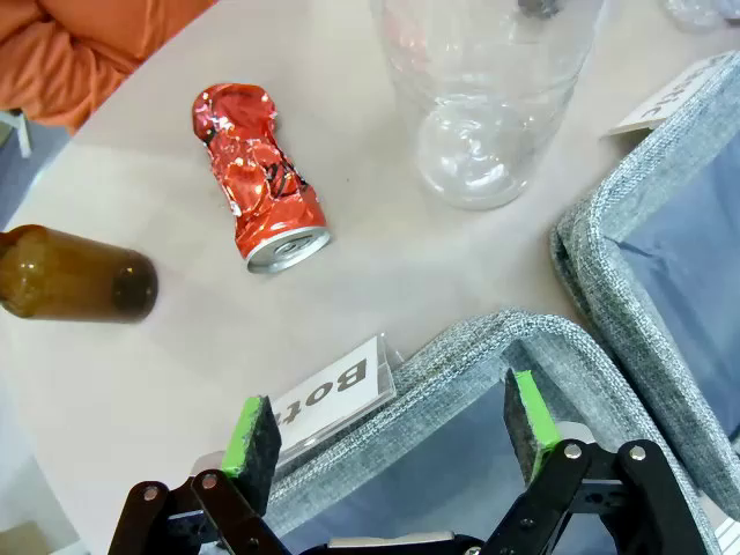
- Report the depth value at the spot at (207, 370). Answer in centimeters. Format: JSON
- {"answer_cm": 26.8}
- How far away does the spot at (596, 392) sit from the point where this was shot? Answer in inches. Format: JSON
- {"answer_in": 6.5}
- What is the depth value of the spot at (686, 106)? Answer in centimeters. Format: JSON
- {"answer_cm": 15.6}
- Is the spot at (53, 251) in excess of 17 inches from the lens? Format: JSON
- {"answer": false}
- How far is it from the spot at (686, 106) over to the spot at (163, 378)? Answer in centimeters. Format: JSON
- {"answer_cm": 36.6}
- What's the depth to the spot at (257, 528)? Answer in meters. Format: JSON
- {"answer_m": 0.075}
